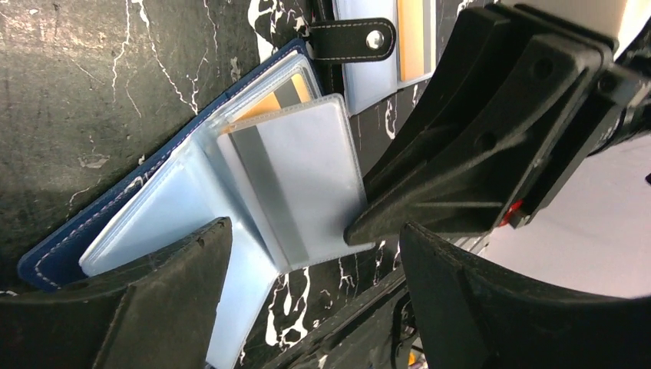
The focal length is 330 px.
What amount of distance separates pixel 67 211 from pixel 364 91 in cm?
17.9

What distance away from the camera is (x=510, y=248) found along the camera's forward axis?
24.99 inches

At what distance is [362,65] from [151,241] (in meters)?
0.166

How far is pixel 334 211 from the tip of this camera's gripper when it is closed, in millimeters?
20

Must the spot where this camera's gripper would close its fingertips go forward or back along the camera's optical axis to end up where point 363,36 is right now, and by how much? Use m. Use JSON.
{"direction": "forward", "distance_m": 0.025}

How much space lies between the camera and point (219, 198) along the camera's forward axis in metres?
0.156

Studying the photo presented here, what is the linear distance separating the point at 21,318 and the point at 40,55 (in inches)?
3.65

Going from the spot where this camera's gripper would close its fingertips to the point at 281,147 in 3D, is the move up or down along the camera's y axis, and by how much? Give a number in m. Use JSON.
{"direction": "up", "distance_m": 0.035}

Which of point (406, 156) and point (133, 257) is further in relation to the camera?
point (406, 156)

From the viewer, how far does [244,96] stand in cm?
15.4

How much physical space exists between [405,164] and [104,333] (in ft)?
0.457

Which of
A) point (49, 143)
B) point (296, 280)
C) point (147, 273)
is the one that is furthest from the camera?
point (296, 280)

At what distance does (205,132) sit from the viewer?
0.145 metres

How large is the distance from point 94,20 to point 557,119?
0.564ft

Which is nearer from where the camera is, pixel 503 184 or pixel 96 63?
pixel 96 63

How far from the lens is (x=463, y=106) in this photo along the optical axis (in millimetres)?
156

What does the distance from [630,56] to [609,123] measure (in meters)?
0.054

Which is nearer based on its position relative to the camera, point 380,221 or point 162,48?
point 162,48

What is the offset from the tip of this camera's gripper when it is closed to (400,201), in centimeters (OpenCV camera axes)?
(4.0, -1.1, 0.6)

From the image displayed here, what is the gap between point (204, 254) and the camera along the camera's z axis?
0.378 ft

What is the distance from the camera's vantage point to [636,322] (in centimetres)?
4.3

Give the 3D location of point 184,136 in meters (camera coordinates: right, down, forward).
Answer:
(-0.057, -0.022, 0.141)

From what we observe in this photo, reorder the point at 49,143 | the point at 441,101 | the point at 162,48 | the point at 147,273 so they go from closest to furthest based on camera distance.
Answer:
the point at 147,273, the point at 49,143, the point at 162,48, the point at 441,101

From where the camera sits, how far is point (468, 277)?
84 millimetres

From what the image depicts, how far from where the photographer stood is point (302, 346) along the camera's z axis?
241mm

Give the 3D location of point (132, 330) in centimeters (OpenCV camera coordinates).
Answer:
(-4.1, 3.1, 7.2)

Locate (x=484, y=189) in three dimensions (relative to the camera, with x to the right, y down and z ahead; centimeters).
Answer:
(8.3, 0.1, 16.5)
